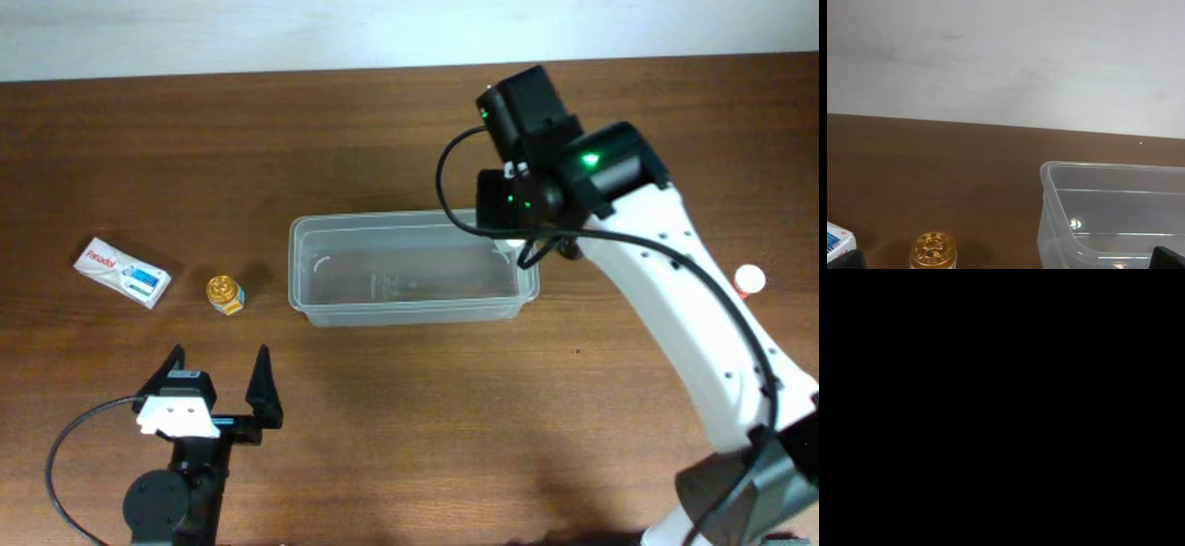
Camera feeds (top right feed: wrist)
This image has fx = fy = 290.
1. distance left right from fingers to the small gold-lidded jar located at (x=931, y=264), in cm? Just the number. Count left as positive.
6.5
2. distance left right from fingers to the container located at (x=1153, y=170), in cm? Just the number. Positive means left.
-16.2
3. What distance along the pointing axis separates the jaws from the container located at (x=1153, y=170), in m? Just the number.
0.220
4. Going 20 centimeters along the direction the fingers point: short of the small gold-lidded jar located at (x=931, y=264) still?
Nope.
